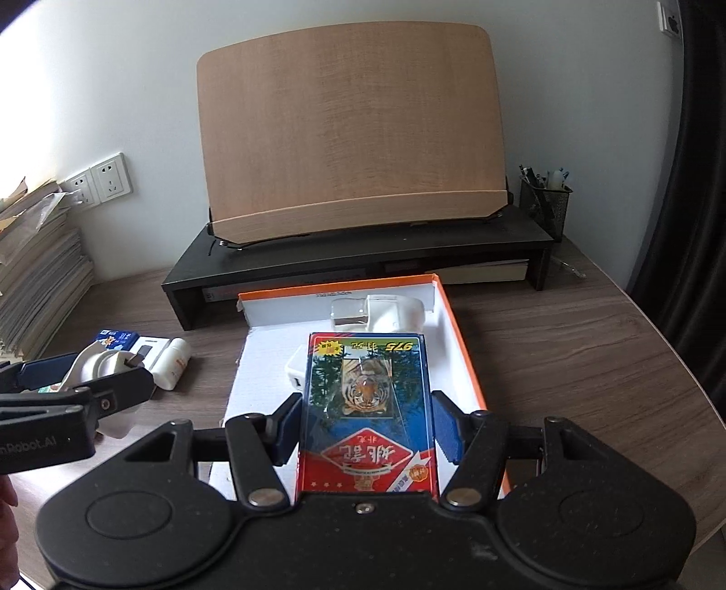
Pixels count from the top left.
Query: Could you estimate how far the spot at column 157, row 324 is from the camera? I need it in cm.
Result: 42.9 cm.
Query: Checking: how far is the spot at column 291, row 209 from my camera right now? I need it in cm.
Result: 38.6 cm.
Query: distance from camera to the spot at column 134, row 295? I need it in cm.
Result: 50.8 cm.
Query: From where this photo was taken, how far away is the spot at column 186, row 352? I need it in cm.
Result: 34.7 cm.
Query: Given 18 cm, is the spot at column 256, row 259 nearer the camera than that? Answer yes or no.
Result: No.
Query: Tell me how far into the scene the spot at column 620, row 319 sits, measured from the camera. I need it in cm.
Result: 34.5 cm.
